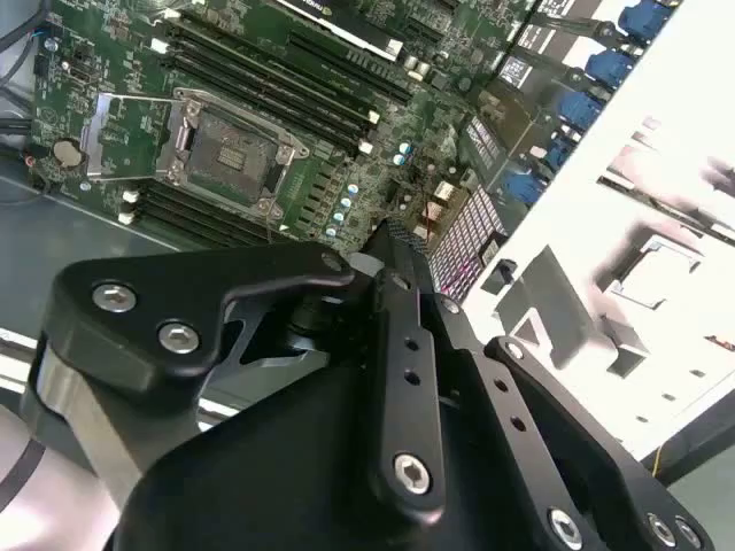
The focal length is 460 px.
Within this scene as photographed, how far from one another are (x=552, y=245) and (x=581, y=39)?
19.9 cm

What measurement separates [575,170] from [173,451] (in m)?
0.179

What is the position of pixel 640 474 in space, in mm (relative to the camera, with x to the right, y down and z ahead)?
(56, 41, 91)

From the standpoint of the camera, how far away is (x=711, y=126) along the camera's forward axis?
1.089 feet

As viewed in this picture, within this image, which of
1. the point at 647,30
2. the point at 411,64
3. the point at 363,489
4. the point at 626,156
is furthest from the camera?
the point at 626,156

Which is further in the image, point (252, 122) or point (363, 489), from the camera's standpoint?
point (252, 122)

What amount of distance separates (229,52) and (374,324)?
0.272 meters

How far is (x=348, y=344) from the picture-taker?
115 mm

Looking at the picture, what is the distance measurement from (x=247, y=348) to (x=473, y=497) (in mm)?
59

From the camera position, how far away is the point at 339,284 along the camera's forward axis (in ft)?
0.371

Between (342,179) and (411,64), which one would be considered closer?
(411,64)

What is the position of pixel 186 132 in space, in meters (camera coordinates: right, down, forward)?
(-0.130, -0.101, 0.328)

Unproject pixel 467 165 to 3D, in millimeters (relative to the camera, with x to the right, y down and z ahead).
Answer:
(73, -76, 325)

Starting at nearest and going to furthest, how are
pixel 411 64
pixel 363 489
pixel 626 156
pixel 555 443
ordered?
pixel 363 489 → pixel 555 443 → pixel 411 64 → pixel 626 156

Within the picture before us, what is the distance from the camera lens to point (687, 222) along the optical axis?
0.350 meters

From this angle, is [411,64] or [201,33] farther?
[201,33]

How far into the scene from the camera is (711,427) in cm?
167.0

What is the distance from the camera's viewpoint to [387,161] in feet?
1.115

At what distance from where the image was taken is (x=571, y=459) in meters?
0.098

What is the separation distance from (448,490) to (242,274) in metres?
0.056

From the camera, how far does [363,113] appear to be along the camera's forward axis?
12.59 inches

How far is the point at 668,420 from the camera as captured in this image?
50.1cm

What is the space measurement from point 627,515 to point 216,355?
79 mm
